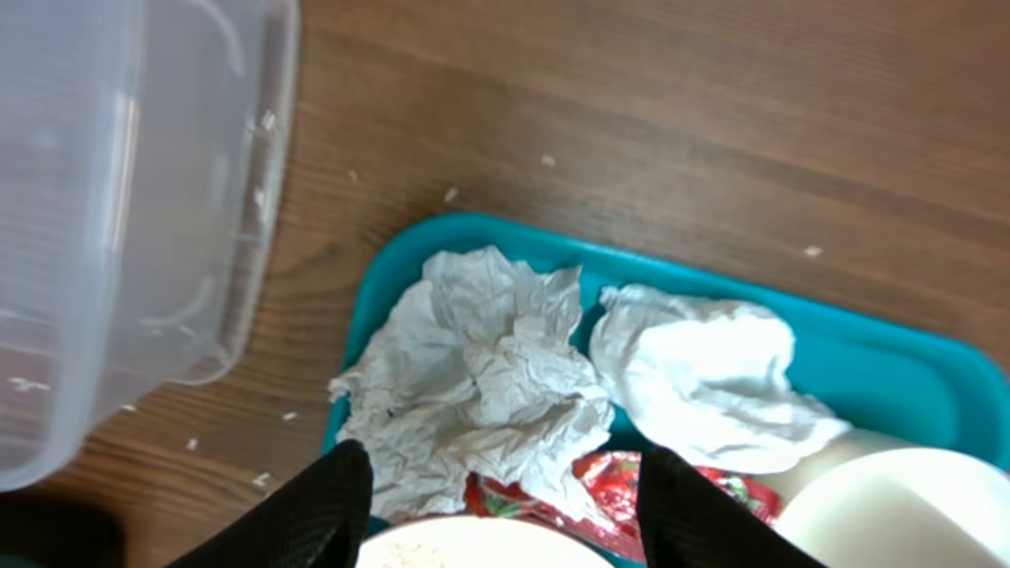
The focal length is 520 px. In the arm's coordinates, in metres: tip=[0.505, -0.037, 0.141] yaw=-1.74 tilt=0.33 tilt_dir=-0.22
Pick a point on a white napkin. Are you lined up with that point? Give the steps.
White napkin: at (688, 354)
Where the gripper would land: (499, 326)
Gap right in the image: about 0.074 m
Gap up in the image: about -0.006 m
Image right, in the arm's axes = (cos(yaw), sin(yaw)) = (cos(-1.74), sin(-1.74)) = (-0.168, -0.986)
Image up, in the arm's axes = (-sin(yaw), cos(yaw)) = (0.986, -0.168)
Move = gap right * image right + gap up * image up = 0.074 * (-0.168, -0.986) + (-0.006) * (0.986, -0.168) = (-0.018, -0.072) m
Goal = tip + move = (0.505, -0.037) + (-0.018, -0.072) = (0.487, -0.109) m
Length of the move = sqrt((-0.018)^2 + (-0.072)^2) = 0.074 m
Lined up (within 0.02 m)? 0.074 >= 0.02, so no
